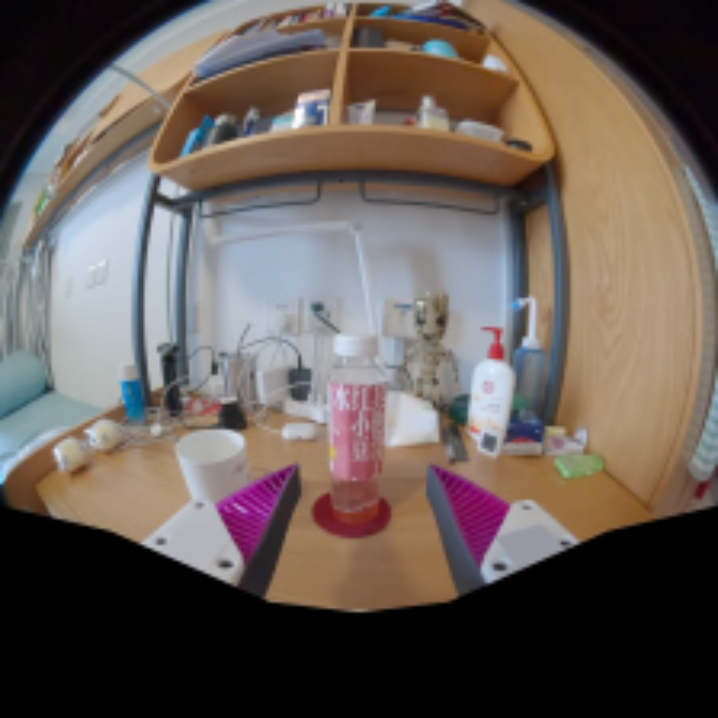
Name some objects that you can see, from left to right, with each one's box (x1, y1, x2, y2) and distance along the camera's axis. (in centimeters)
1. blue spray can: [119, 365, 144, 423], 38.6 cm
2. white mug: [176, 430, 250, 503], 26.0 cm
3. white power adapter: [256, 365, 288, 407], 53.1 cm
4. red round coaster: [314, 494, 391, 538], 26.4 cm
5. pink labeled bottle: [327, 333, 388, 526], 22.6 cm
6. white tissue pack: [385, 391, 439, 446], 43.5 cm
7. groot figurine: [401, 292, 458, 407], 47.3 cm
8. white pump bottle: [468, 327, 516, 458], 41.2 cm
9. blue pump bottle: [513, 298, 545, 420], 54.6 cm
10. green plastic packet: [555, 455, 606, 478], 29.4 cm

